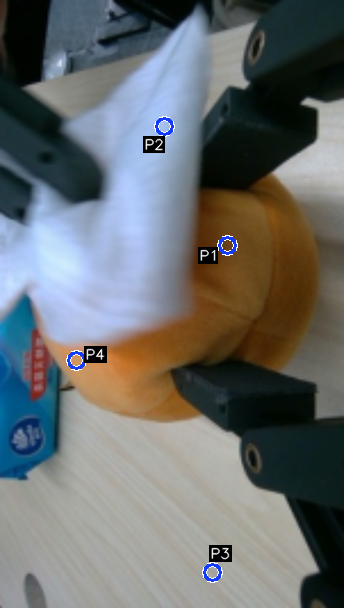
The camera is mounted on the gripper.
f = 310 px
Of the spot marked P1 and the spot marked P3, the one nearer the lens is the spot marked P1.
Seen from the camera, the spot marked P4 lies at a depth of 8.8 cm.
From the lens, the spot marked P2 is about 8.2 cm away.
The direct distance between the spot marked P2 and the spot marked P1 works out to 3.6 cm.
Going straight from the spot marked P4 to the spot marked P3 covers 18.8 cm.
